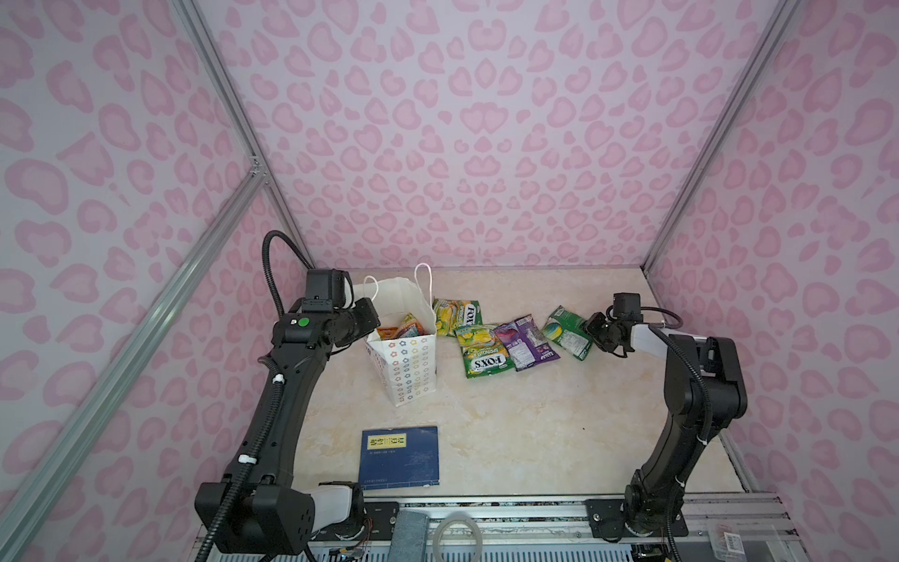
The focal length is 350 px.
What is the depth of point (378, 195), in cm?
104.1
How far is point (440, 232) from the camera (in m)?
1.142
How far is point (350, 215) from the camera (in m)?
1.091
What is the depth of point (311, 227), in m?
1.122
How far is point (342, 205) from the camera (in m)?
1.063
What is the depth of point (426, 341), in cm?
74.7
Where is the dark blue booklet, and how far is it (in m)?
(407, 450), 0.833 m
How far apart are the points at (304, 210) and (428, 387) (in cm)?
66.2
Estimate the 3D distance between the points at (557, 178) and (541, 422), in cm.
68.1
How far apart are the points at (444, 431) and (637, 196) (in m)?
0.879
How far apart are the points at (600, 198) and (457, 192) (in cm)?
43.8
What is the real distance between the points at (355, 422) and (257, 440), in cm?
50.0
